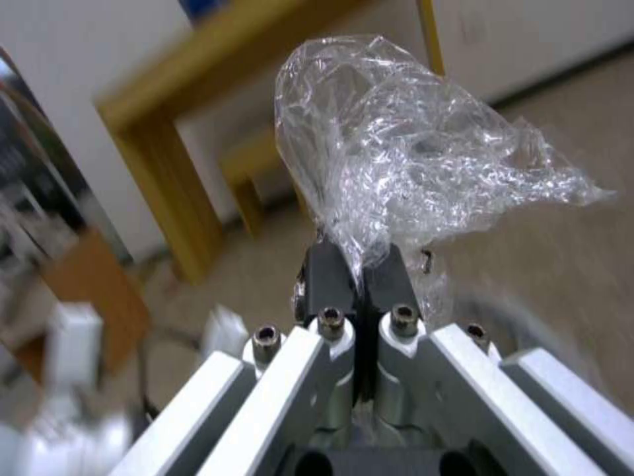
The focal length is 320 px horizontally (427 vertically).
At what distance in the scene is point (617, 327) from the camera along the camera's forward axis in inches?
25.35

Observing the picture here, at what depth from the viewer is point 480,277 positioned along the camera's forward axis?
89.2cm

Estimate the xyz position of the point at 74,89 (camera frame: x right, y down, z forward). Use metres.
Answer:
(-1.525, -0.705, 1.993)

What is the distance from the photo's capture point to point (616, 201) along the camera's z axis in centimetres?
84.6

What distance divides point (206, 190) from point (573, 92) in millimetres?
1960

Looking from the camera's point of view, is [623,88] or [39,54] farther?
[39,54]

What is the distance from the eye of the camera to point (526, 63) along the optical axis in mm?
1466

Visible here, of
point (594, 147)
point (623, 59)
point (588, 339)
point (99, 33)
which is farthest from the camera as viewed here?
point (99, 33)

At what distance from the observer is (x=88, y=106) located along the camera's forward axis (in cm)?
201.6

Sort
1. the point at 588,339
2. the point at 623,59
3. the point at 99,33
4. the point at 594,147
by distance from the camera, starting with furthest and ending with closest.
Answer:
1. the point at 99,33
2. the point at 623,59
3. the point at 594,147
4. the point at 588,339

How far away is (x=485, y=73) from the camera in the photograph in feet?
4.972

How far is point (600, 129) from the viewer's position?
1067mm

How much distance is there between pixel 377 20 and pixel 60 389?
1.621 metres

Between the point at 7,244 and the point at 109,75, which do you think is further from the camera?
the point at 109,75

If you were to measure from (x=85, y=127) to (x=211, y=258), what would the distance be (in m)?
1.107

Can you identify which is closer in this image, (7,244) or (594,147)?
(594,147)

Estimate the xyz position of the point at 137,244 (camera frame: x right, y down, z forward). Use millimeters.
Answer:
(-1339, 28, 2381)

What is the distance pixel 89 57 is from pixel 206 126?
2.462 feet

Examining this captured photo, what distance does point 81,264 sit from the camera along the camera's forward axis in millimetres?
1488

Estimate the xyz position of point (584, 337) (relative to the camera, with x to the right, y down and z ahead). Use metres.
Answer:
(0.557, 0.154, 0.662)

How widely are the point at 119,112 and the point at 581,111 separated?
75.84 inches

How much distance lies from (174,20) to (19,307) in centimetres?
129.1

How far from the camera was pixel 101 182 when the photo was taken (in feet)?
7.324
